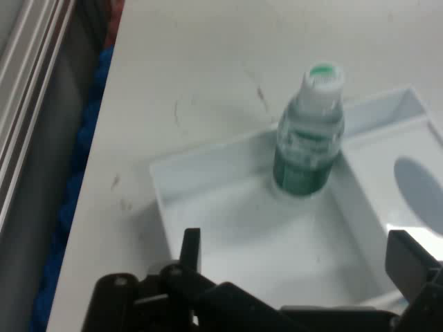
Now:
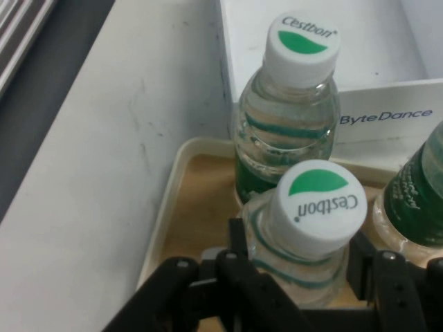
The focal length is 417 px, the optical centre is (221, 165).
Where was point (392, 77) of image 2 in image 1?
[340, 261]
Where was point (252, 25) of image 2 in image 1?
[209, 230]
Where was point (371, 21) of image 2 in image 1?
[310, 206]
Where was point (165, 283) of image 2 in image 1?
on the gripper
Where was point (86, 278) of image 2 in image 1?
out of view
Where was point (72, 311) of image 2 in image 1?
out of view
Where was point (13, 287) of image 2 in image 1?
out of view
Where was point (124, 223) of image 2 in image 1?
out of view
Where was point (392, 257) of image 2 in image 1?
on the gripper
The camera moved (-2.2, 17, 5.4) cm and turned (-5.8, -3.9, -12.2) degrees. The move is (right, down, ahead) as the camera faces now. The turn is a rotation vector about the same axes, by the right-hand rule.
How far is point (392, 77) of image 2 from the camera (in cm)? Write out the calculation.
In image 1: (340, 261)
Lens distortion: small
Corrected for the turn = (340, 261) rotated by (5.8, 3.9, 12.2) degrees = (350, 245)
Shift in y = 245 − 77 = 168 px
Pixels from centre = 245 − 165 = 80 px
Depth = (focal length × move down − pixels from centre × move ahead) ÷ shift = (417 × 17 − 80 × 5.4) ÷ 168 = (7089 − 432) ÷ 168 = 6657 ÷ 168 = 39.6 cm
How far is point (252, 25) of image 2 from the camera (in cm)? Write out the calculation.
In image 1: (209, 230)
Lens distortion: small
Corrected for the turn = (209, 230) rotated by (5.8, 3.9, 12.2) degrees = (228, 187)
Shift in y = 187 − 25 = 162 px
Pixels from centre = 187 − 165 = 22 px
Depth = (focal length × move down − pixels from centre × move ahead) ÷ shift = (417 × 17 − 22 × 5.4) ÷ 162 = (7089 − 118.8) ÷ 162 = 6970.2 ÷ 162 = 43.0 cm
